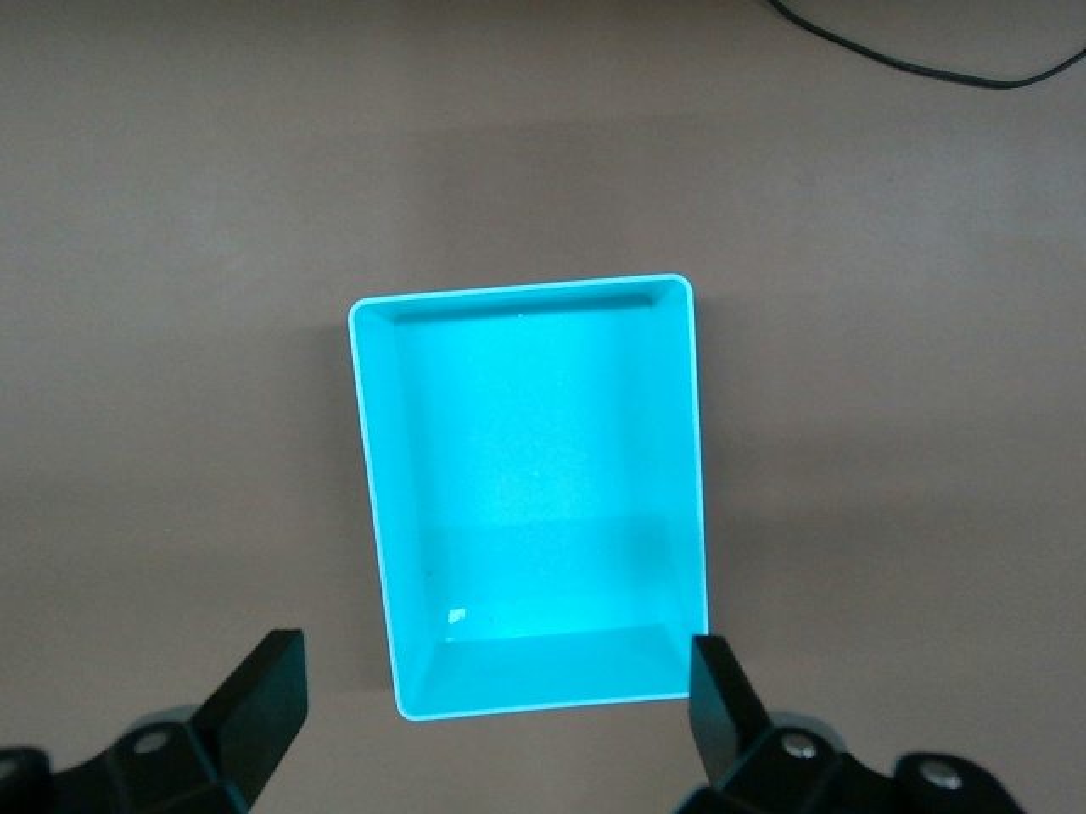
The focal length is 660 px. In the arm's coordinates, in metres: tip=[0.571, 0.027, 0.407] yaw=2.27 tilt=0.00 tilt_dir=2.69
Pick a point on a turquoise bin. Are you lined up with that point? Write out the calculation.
Turquoise bin: pixel (530, 411)
Where the gripper would land: (528, 425)
Error right in the picture: about 0.002 m
Error up in the picture: about 0.012 m
Picture right, in the arm's axes = (cos(yaw), sin(yaw)) = (cos(2.27), sin(2.27)) = (-0.644, 0.765)
Picture up, in the arm's axes = (-sin(yaw), cos(yaw)) = (-0.765, -0.644)
Move = error right * picture right + error up * picture up = 0.002 * (-0.644, 0.765) + 0.012 * (-0.765, -0.644) = (-0.010, -0.006) m
Goal = tip + move = (0.571, 0.027) + (-0.010, -0.006) = (0.561, 0.021) m
Length of the move = sqrt((-0.010)^2 + (-0.006)^2) = 0.012 m
Lined up (within 0.02 m)? 0.012 < 0.02, so yes
